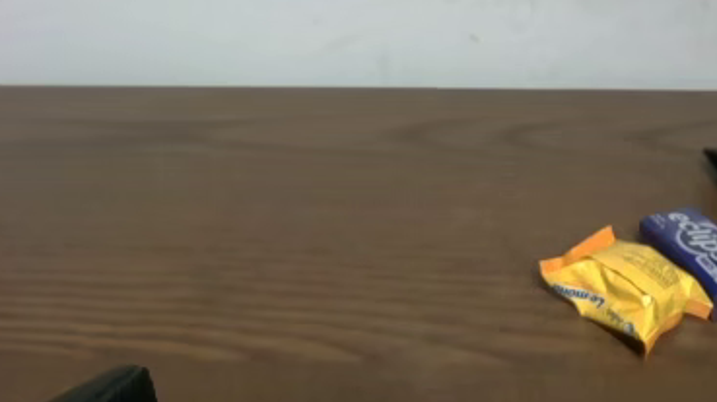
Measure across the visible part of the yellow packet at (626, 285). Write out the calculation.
Physical size ≈ 5.2 cm
Edges: (604, 326), (649, 246)
Size in pixels = sqrt((649 - 604)^2 + (326 - 246)^2) = 92 px
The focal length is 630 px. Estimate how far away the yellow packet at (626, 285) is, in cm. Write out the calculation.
Distance = focal length * physical size / size in pixels = 630 * 5.2 / 92 = 35.6 cm
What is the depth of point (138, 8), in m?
0.586
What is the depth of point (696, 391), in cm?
30.3
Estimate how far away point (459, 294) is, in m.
0.362
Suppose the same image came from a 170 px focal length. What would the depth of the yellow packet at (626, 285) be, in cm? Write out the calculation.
Distance = focal length * physical size / size in pixels = 170 * 5.2 / 92 = 9.6 cm
